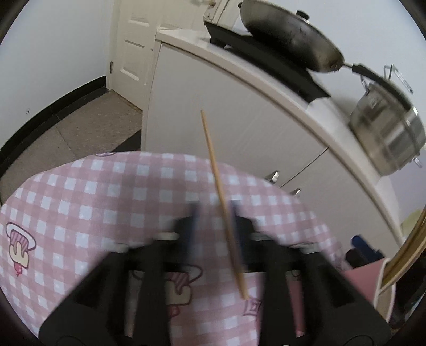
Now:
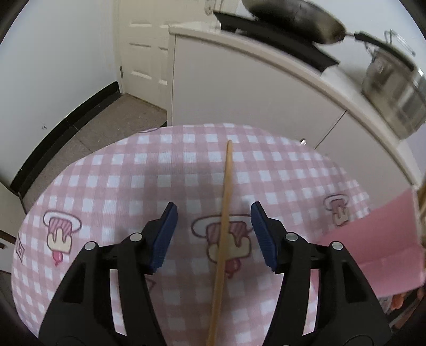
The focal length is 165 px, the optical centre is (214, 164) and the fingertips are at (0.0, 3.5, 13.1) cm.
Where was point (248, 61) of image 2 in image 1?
[231, 82]
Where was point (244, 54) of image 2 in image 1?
[228, 74]
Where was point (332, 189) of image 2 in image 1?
[296, 237]
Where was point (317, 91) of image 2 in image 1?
[300, 124]
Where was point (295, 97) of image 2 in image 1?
[275, 127]
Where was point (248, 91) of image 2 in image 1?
[226, 114]
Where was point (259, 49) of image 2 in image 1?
[244, 71]
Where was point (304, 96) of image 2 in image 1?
[284, 128]
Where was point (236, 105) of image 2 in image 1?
[211, 127]
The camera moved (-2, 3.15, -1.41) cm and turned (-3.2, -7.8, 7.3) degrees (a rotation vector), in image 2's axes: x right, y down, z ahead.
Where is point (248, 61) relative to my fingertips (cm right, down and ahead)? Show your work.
Match in image 1: (231, 82)
Lens distortion: too large to triangulate
Depth ≈ 25.4 cm
Right of the camera ≈ 6.2 cm
Down from the camera ≈ -18.8 cm
From the fingertips = (right, down, depth) − fingertips = (6.2, -18.8, 25.4) − (0.0, 3.5, 13.1) = (6.2, -22.3, 12.3) cm
Would the fingertips close on that exact spot? no
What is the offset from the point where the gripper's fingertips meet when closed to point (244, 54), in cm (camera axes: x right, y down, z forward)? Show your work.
Match in image 1: (228, 74)
Lens distortion: too large to triangulate
Depth ≈ 24.6 cm
Right of the camera ≈ 5.5 cm
Down from the camera ≈ -19.8 cm
From the fingertips = (right, down, depth) − fingertips = (5.5, -19.8, 24.6) − (0.0, 3.5, 13.1) = (5.5, -23.3, 11.5) cm
Would the fingertips close on that exact spot? no
